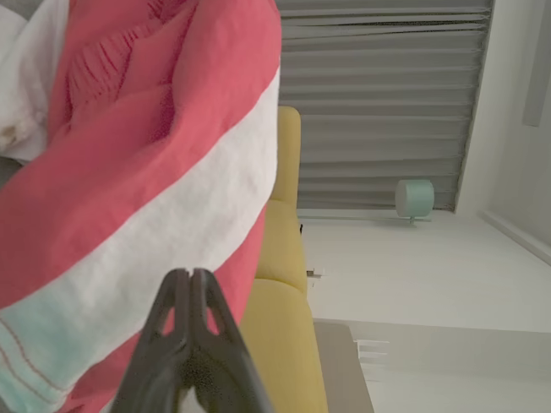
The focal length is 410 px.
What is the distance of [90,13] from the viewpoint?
0.150 metres

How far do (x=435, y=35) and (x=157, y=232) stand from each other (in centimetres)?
400.2

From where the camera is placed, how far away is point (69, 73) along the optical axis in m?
0.144

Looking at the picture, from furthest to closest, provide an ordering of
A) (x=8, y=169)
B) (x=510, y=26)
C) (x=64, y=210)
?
(x=510, y=26)
(x=8, y=169)
(x=64, y=210)

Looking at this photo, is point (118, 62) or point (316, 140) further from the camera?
point (316, 140)

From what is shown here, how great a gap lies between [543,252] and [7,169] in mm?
3094

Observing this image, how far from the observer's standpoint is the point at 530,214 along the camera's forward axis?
2942mm

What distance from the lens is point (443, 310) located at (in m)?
2.237

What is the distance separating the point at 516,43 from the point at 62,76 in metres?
3.370

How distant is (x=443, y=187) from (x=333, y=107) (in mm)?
1139

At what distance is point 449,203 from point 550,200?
0.821 meters

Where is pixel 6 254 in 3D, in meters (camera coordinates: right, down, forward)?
(-0.074, 0.013, 0.101)

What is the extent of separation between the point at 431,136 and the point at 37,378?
4.134 m

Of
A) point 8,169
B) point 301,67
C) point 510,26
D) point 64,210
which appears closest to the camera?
point 64,210

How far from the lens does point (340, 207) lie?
3361mm

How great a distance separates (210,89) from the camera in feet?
0.435

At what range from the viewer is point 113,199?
0.114 meters

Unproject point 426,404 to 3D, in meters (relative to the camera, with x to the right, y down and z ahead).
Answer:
(0.633, 0.842, 1.817)

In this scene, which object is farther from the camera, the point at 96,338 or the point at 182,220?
the point at 182,220

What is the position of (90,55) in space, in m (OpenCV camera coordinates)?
(-0.064, -0.053, 0.139)

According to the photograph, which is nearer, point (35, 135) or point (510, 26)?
point (35, 135)

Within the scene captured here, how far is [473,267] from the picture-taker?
8.354 feet

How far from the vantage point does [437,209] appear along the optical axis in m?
3.467
